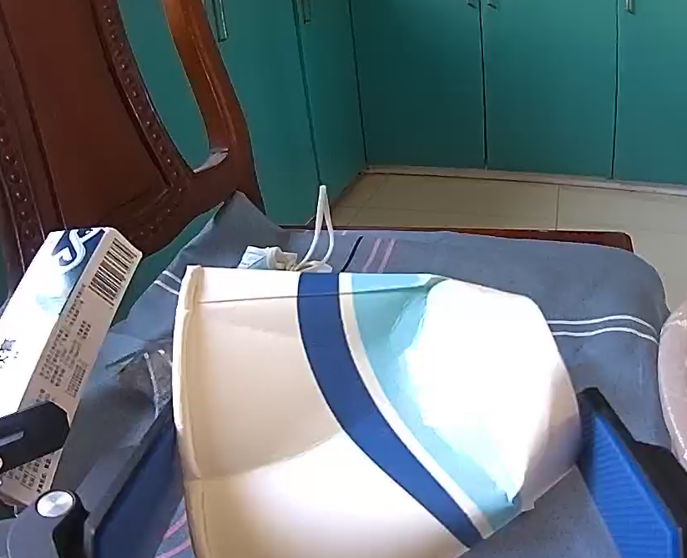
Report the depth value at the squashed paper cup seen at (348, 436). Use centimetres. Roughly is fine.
11
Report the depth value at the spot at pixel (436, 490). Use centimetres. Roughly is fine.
10
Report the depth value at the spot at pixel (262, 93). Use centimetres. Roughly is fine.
116
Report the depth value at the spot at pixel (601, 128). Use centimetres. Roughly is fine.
141
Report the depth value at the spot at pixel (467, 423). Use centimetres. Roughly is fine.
11
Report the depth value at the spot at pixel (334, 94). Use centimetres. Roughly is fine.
149
